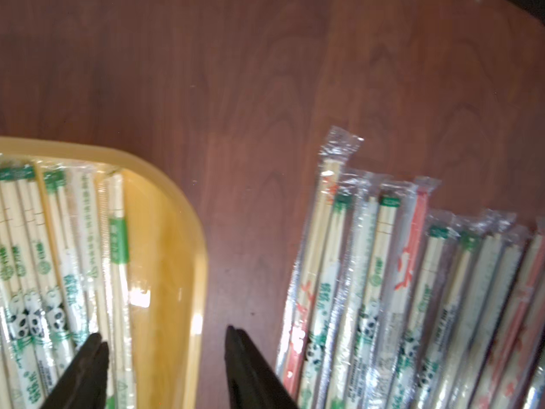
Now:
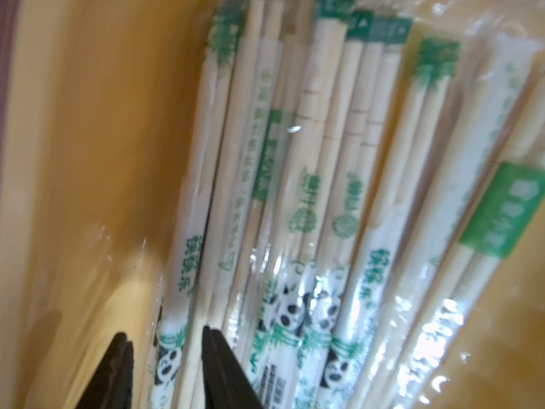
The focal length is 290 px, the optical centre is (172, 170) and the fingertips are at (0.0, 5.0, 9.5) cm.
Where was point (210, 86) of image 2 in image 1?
out of view
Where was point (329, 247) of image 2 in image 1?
[41, 281]
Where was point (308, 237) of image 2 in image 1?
[25, 278]
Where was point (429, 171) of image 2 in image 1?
[73, 229]
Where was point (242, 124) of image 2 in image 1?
out of view
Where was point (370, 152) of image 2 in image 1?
[41, 228]
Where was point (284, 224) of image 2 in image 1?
out of view
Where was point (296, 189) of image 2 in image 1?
out of view
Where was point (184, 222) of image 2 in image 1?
out of view
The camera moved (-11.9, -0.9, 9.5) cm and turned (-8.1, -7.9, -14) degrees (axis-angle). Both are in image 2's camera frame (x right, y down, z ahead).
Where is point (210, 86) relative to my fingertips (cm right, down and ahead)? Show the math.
Same point in image 1: out of view, so can't triangulate
Estimated depth ≈ 8.7 cm
Right of the camera ≈ 1.1 cm
Down from the camera ≈ -2.3 cm
From the fingertips = (right, down, depth) − fingertips = (1.1, -2.3, 8.7) − (0.0, 5.0, 9.5) = (1.1, -7.3, -0.8) cm
Is that point where the fingertips would close? no
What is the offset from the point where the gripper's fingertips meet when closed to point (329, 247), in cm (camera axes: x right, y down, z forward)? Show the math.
Same point in image 1: (41, 281)
Lens distortion: small
Without the rotation = (41, 281) rotated by (8.1, 7.9, 14) degrees = (74, 205)
Parallax in x = 74 − 329 = -255 px
Pixels from centre = 74 − 172 = -98 px
Depth = (focal length × move right − pixels from centre × move ahead) ÷ parallax = (290 × (-11.9) − (-98) × 9.5) ÷ (-255) = (-3451 − (-931)) ÷ (-255) = -2520 ÷ (-255) = 9.9 cm
Right of the camera = (x − centre x) × depth ÷ focal length = (329 − 172) × 9.9 ÷ 290 = 5.4 cm
Down from the camera = (y − centre y) × depth ÷ focal length = (247 − 170) × 9.9 ÷ 290 = 2.6 cm
From the fingertips = (right, down, depth) − fingertips = (5.4, 2.6, 9.9) − (0.0, 5.0, 9.5) = (5.4, -2.4, 0.4) cm
Is that point where the fingertips would close? no
